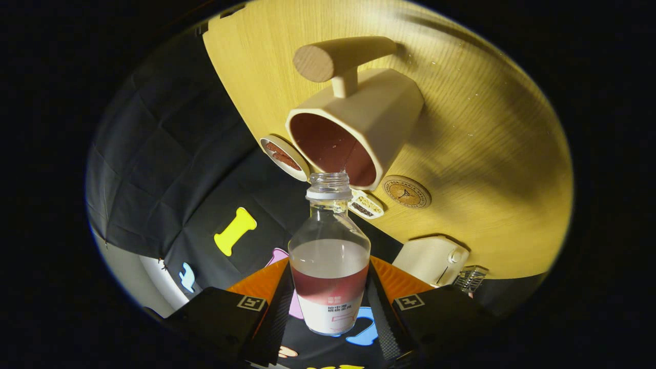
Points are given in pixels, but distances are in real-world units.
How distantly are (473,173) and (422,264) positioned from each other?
23.9 centimetres

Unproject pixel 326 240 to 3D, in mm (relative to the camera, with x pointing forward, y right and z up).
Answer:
(102, -4, -36)

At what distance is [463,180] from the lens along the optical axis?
18.3cm

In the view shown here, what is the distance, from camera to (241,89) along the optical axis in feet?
1.049

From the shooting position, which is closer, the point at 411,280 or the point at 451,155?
the point at 411,280

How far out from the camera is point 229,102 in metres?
0.641

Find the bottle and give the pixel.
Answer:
(329,256)

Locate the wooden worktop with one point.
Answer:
(487,154)

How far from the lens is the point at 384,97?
91mm

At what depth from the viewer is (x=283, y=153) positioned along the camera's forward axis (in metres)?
0.493

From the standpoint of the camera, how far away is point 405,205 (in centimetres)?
33.6

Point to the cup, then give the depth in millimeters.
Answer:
(353,128), 77 millimeters

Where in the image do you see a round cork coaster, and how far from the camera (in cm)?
(406,191), 29.1 cm

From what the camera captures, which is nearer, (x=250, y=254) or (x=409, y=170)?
(x=409, y=170)

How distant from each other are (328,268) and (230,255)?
85.0cm

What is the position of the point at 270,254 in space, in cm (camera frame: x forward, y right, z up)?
(66.4, -27.6, -32.6)

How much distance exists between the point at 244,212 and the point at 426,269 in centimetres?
81.1

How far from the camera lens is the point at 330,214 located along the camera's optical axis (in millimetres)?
110

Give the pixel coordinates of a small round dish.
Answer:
(283, 157)

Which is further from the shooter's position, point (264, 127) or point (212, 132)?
point (212, 132)

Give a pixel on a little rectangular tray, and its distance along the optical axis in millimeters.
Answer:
(366, 204), 409 millimeters

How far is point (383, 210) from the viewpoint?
1.362 ft

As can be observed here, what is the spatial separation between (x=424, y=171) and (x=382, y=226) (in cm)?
33.6
